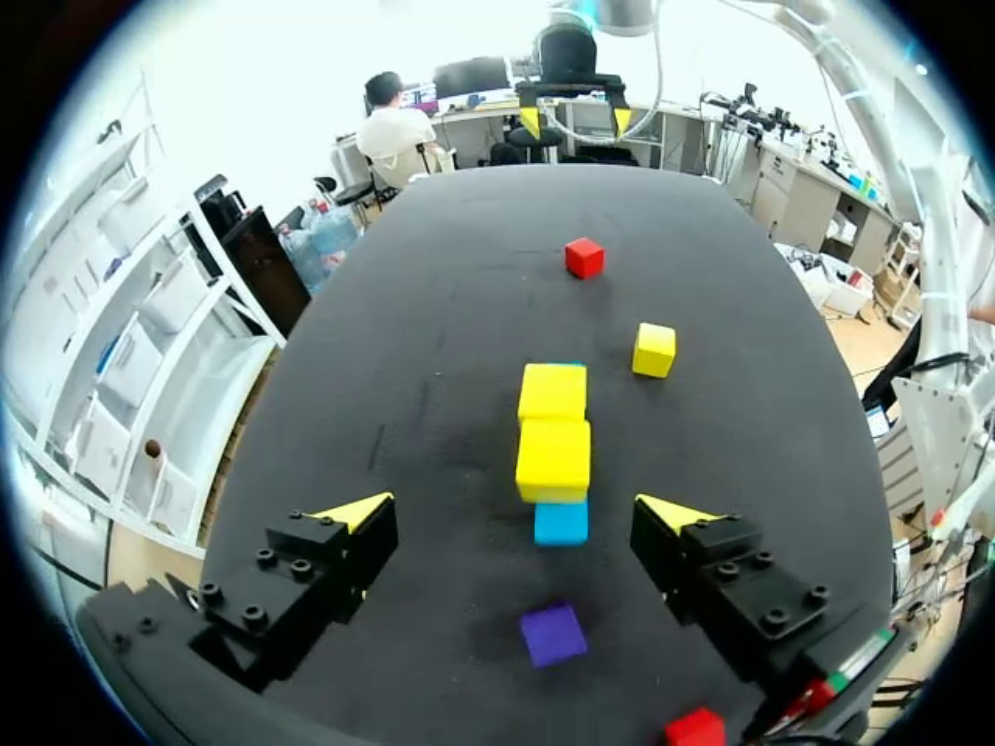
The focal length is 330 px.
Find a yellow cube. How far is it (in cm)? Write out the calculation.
Position in the image: (554, 446)
Opposite edges: (518, 461), (590, 461)
Apparent span = 590 - 518 = 72 px
Physical span ≈ 3.0 cm
Depth = focal length * physical span / apparent span = 330 * 3.0 / 72 = 13.8 cm
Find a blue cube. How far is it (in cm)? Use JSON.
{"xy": [562, 521], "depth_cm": 17.2}
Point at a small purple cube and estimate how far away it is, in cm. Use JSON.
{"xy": [554, 637], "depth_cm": 13.4}
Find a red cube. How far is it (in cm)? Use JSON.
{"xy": [585, 257], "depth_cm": 31.5}
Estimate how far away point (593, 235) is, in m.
0.39
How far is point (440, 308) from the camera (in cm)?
33.4
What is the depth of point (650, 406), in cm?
24.2
